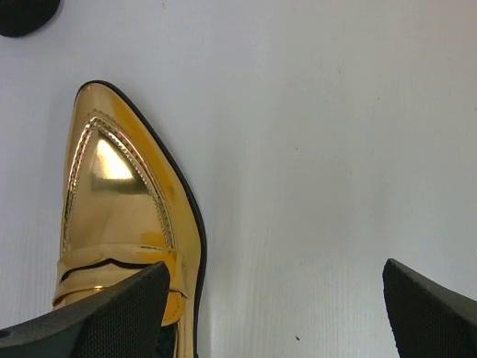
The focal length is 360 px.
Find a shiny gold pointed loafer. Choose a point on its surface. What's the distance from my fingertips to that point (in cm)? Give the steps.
Where the fingertips would meet: pixel (272, 268), depth ≈ 14.9 cm
Shiny gold pointed loafer: pixel (131, 214), depth ≈ 24.7 cm
Forward = object depth − fingertip depth = 24.7 − 14.9 = 9.8 cm
Right of the fingertips ≈ -9.8 cm
Down from the fingertips ≈ -2.4 cm
Distance = √(forward² + right² + down²) = √(9.8² + (-9.8)² + (-2.4)²) = 14.1 cm
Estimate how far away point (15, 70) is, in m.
0.293
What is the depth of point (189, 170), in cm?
30.5
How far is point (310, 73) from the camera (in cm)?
32.2
